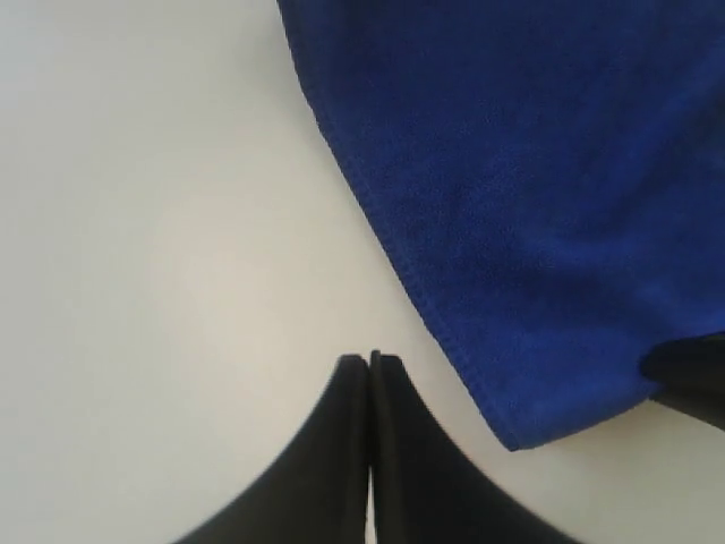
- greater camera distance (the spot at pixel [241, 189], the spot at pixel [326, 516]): the spot at pixel [241, 189]
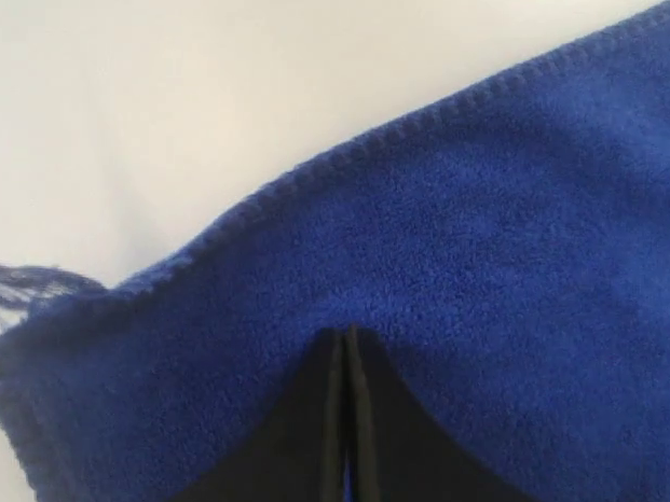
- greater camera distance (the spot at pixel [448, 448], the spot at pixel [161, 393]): the spot at pixel [161, 393]
